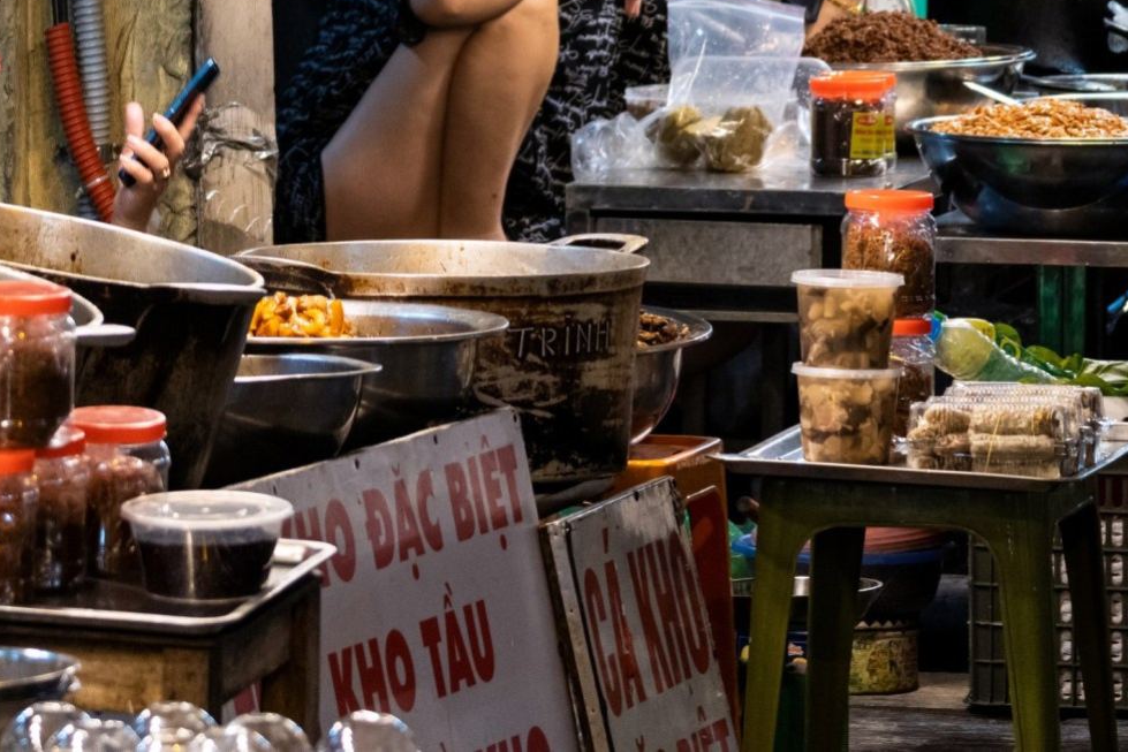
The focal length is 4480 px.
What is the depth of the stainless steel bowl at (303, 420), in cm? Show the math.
Opposite edges: (204, 483), (378, 367)
Actual span ≈ 22.8 cm
Span in pixels = √((378 − 204)² + (483 − 367)²) = 209 px
Distance from the camera = focal length × actual span / span in pixels = 4480 × 22.8 / 209 = 488.7 cm
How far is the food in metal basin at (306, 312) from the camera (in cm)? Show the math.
Opposite edges: (250, 328), (350, 328)
Actual span ≈ 12.0 cm
Span in pixels = 350 − 250 = 100 px
Distance from the camera = focal length × actual span / span in pixels = 4480 × 12.0 / 100 = 537.6 cm
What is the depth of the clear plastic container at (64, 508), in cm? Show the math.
Opposite edges: (64, 424), (58, 592)
Actual span ≈ 14.5 cm
Span in pixels = √((64 − 58)² + (592 − 424)²) = 168 px
Distance from the camera = focal length × actual span / span in pixels = 4480 × 14.5 / 168 = 386.7 cm
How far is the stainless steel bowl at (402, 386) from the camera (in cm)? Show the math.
Opposite edges: (248, 349), (507, 322)
Actual span ≈ 30.5 cm
Span in pixels = √((507 − 248)² + (349 − 322)²) = 260 px
Distance from the camera = focal length × actual span / span in pixels = 4480 × 30.5 / 260 = 525.5 cm
